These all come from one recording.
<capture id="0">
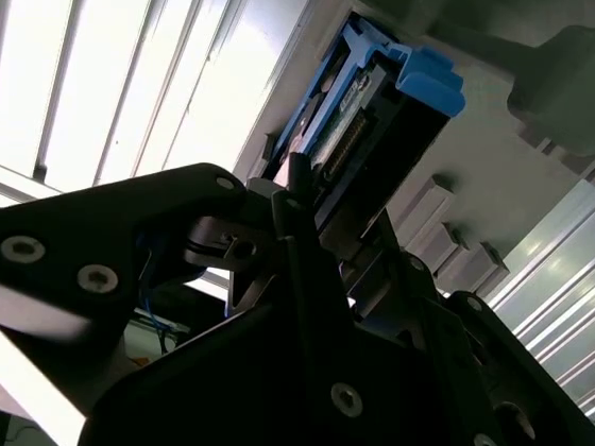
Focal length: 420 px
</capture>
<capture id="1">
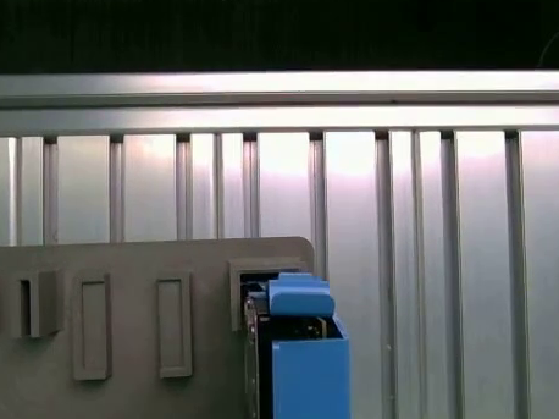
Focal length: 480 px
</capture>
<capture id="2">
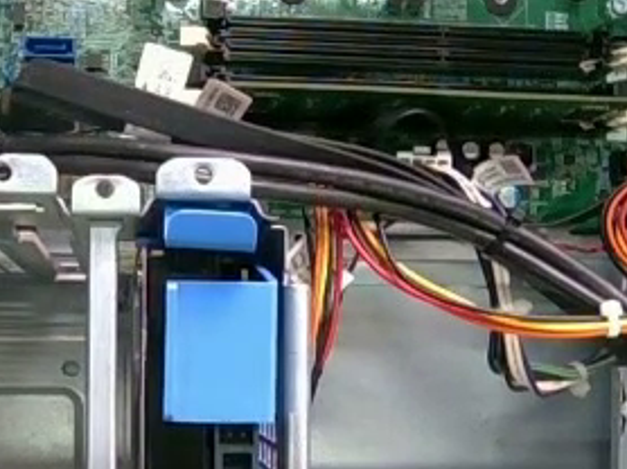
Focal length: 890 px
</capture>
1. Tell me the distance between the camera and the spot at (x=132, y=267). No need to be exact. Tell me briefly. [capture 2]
17 centimetres from the camera.
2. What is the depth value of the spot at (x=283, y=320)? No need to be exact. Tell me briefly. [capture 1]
13 centimetres.
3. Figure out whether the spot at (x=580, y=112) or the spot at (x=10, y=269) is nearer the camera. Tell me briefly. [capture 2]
the spot at (x=10, y=269)
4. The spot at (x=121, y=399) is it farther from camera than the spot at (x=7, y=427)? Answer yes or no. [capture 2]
no
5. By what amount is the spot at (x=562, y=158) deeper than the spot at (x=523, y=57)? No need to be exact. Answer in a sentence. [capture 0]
My estimate is 14 centimetres.
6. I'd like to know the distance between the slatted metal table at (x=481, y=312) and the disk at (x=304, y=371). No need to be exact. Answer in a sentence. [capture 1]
I get 21 centimetres.
